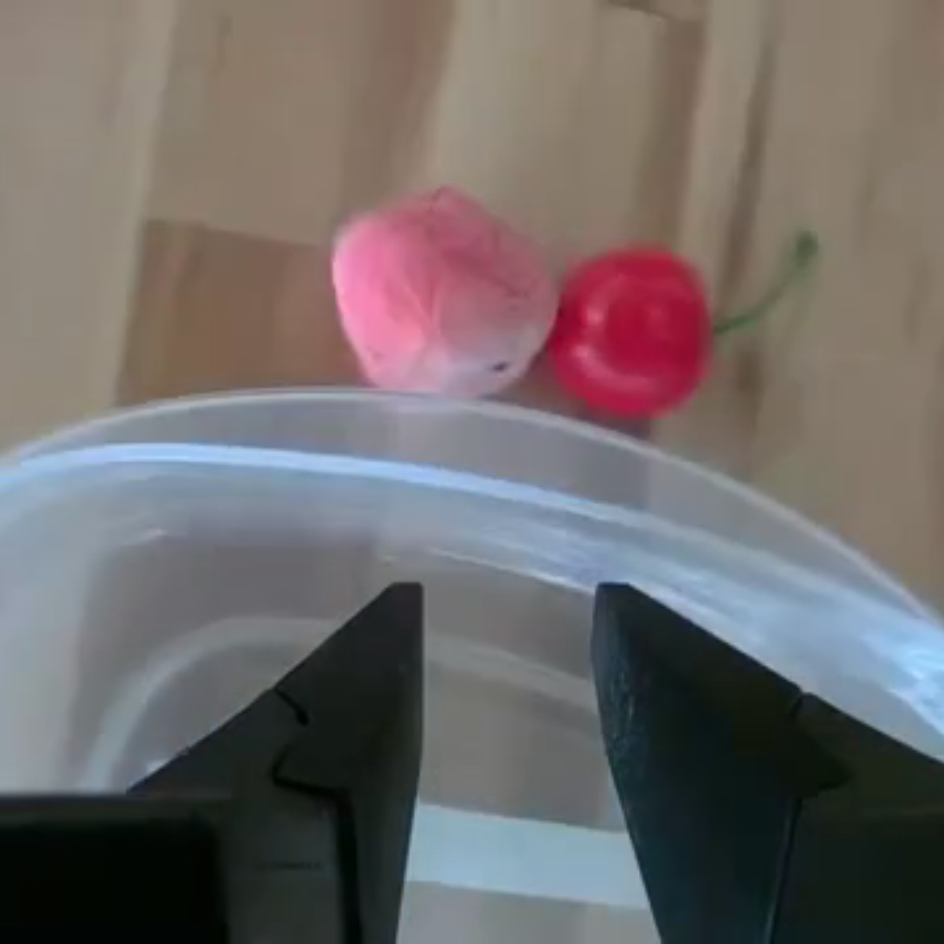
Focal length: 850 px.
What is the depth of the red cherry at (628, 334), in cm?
13.5
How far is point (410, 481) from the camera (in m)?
0.136
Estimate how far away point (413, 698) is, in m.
0.087
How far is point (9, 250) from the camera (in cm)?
13.2
